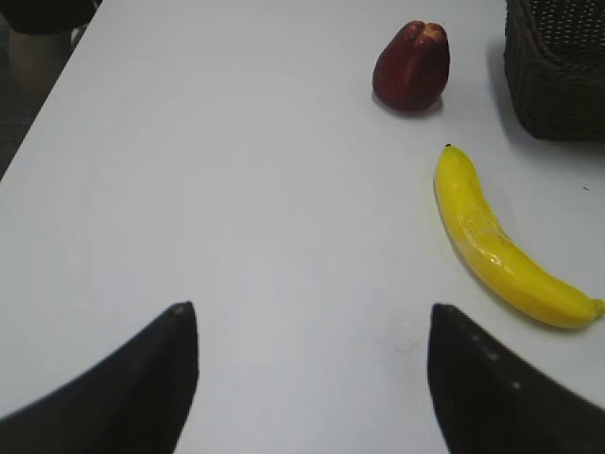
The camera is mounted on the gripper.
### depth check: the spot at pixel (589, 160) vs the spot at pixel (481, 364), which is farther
the spot at pixel (589, 160)

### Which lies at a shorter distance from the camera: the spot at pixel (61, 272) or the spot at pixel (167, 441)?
the spot at pixel (167, 441)

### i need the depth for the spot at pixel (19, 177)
42.8 centimeters

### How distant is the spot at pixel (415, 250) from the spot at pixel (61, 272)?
28.3 centimeters

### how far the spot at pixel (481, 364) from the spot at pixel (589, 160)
44.3 centimeters

